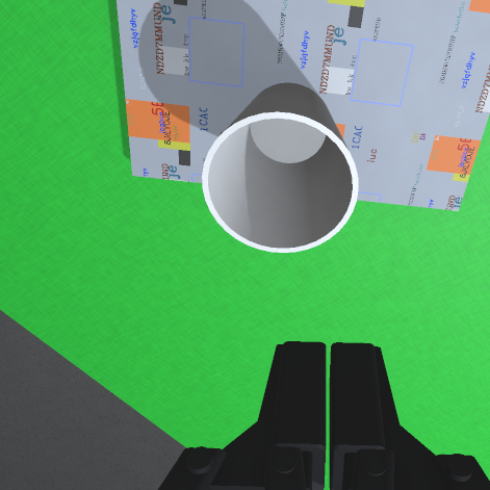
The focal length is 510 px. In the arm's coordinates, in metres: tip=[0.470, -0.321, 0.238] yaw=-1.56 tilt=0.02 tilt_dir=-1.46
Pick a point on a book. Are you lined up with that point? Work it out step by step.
Book: at (346, 52)
Spot straight below the gripper: (322, 126)
Gap right in the image ≈ 0.014 m
Gap up in the image ≈ 0.019 m
Image right, in the arm's axes = (cos(yaw), sin(yaw)) = (cos(-1.56), sin(-1.56)) = (0.011, -1.000)
Image up, in the arm's axes = (-sin(yaw), cos(yaw)) = (1.000, 0.011)
Move = gap right × image right + gap up × image up = 0.014 × (0.011, -1.000) + 0.019 × (1.000, 0.011) = (0.019, -0.014) m
New position = tip + move = (0.470, -0.321) + (0.019, -0.014) = (0.489, -0.335) m
Distance to move = √(0.019² + (-0.014)²) = 0.024 m
Lined up (within 0.02 m)? 0.024 ≥ 0.02, so no
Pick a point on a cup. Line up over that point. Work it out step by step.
Cup: at (281, 173)
Spot straight below the gripper: (322, 126)
Gap right in the image ≈ -0.026 m
Gap up in the image ≈ -0.053 m
Image right, in the arm's axes = (cos(yaw), sin(yaw)) = (cos(-1.56), sin(-1.56)) = (0.011, -1.000)
Image up, in the arm's axes = (-sin(yaw), cos(yaw)) = (1.000, 0.011)
Move = gap right × image right + gap up × image up = -0.026 × (0.011, -1.000) + (-0.053) × (1.000, 0.011) = (-0.053, 0.025) m
New position = tip + move = (0.470, -0.321) + (-0.053, 0.025) = (0.417, -0.296) m
Distance to move = √((-0.053)² + 0.025²) = 0.059 m
Lined up already (within 0.02 m)? 0.059 ≥ 0.02, so no
